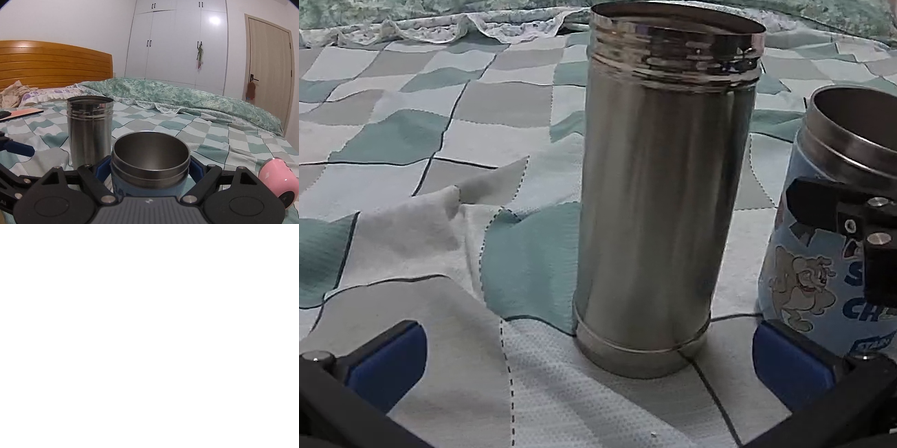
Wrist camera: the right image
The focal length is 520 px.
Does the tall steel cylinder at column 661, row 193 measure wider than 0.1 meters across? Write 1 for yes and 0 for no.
0
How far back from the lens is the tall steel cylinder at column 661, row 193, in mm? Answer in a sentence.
From the viewpoint of this photo, the tall steel cylinder at column 661, row 193 is 174 millimeters away.
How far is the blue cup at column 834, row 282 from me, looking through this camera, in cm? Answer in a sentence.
Looking through the camera, the blue cup at column 834, row 282 is about 19 centimeters away.
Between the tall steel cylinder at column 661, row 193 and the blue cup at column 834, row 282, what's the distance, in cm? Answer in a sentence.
The real-world distance between the tall steel cylinder at column 661, row 193 and the blue cup at column 834, row 282 is approximately 9 centimeters.
